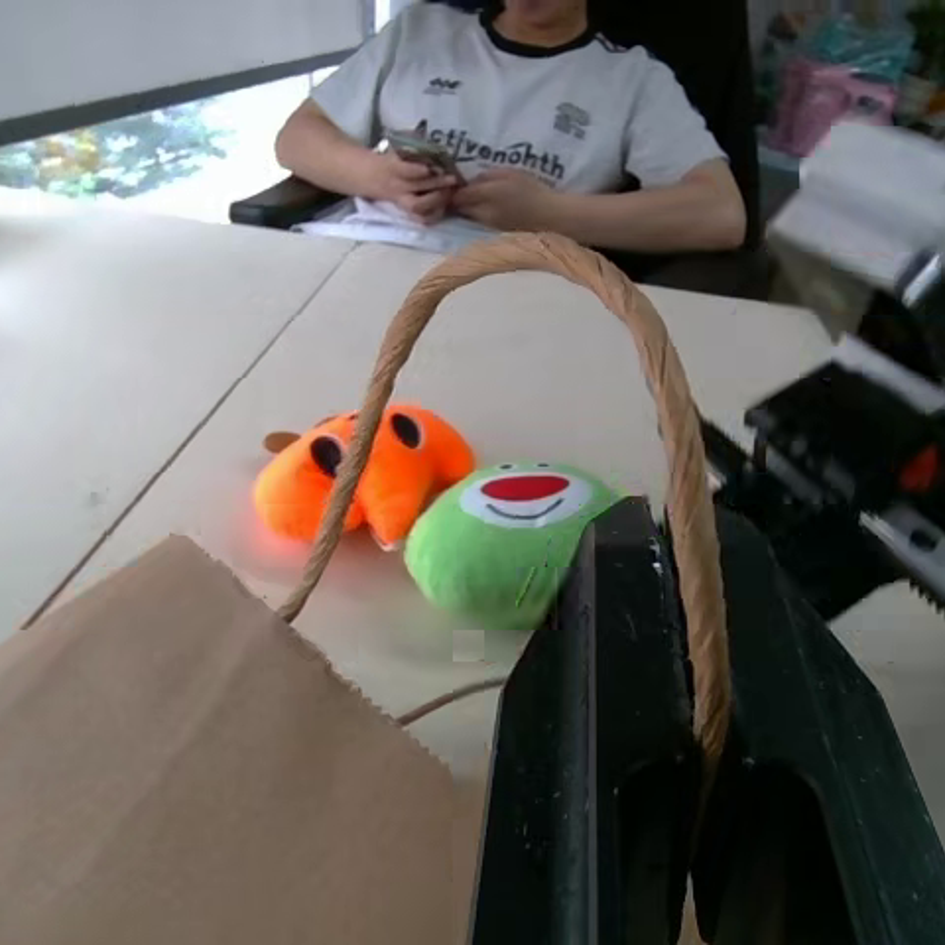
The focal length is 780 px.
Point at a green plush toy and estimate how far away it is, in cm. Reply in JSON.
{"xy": [489, 552], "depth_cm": 30.6}
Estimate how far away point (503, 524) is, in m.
0.311
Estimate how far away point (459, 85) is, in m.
0.999
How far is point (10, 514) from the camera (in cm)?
34.9
